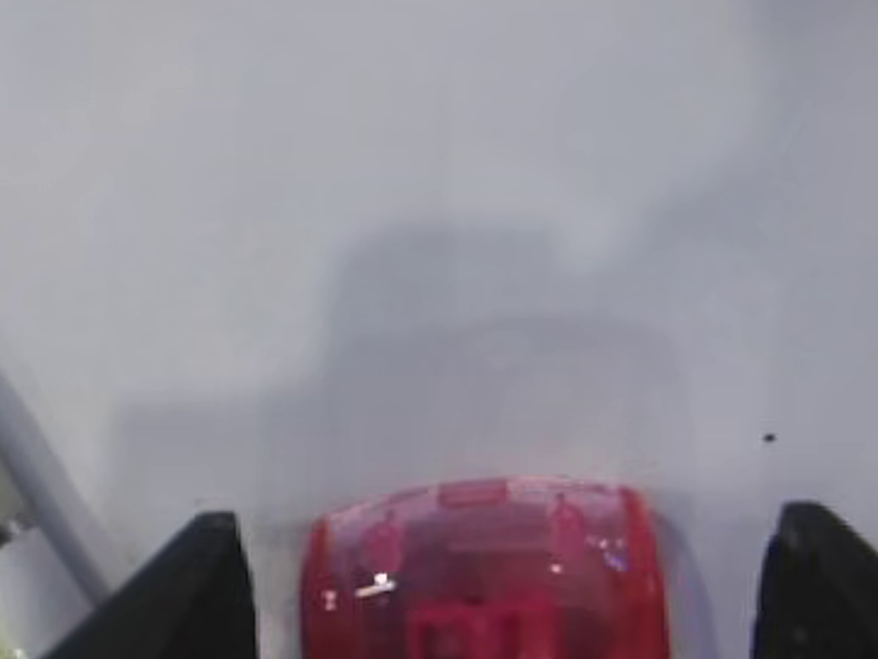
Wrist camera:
### Which ways, and how much each, should the gripper shift so its fingertips land on the translucent red pencil sharpener located at x=482, y=616?
left 0.2 centimetres, down 0.7 centimetres, back 0.3 centimetres

